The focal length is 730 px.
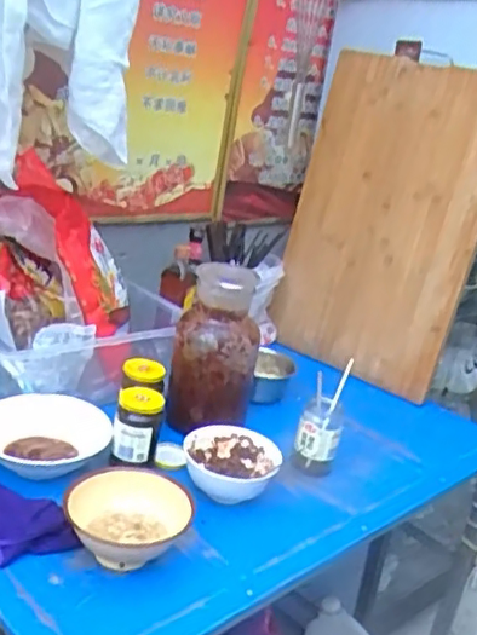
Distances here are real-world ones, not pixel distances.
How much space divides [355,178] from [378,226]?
116 millimetres

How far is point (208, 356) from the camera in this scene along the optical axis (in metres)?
1.164

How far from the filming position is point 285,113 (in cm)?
160.1

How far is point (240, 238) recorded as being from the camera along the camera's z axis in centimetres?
157.5

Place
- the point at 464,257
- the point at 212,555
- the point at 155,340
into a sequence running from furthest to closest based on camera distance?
the point at 464,257 → the point at 155,340 → the point at 212,555

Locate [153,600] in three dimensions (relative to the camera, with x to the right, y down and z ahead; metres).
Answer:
(-0.098, 0.326, 0.843)

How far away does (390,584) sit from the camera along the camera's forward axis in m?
1.935

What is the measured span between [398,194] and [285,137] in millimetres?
309

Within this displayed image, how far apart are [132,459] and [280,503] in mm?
224

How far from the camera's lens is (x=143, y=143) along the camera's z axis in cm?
142.5

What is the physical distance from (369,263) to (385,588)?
0.933 metres

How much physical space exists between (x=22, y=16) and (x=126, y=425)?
55.2 cm

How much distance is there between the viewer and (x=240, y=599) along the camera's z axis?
2.860 ft

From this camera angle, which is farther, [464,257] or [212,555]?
[464,257]

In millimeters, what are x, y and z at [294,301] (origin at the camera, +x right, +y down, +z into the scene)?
(125, -35, 1609)

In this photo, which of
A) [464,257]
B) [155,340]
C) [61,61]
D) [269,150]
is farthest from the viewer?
[269,150]

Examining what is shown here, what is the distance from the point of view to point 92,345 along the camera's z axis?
117.0 centimetres

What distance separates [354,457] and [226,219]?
614 mm

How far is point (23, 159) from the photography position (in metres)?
1.161

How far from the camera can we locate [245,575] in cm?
91.3

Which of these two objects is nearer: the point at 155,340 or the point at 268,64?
the point at 155,340

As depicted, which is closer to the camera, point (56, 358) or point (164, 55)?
point (56, 358)

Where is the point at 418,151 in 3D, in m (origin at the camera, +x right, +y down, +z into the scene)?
(0.356, -0.328, 1.436)
